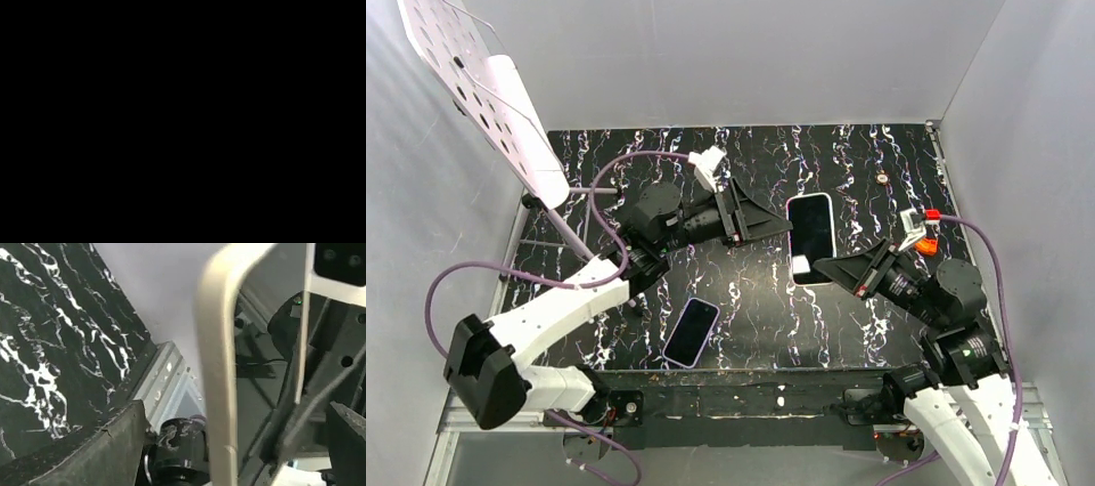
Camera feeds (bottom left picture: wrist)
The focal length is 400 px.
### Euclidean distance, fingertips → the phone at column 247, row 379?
The gap is 0.5 in.

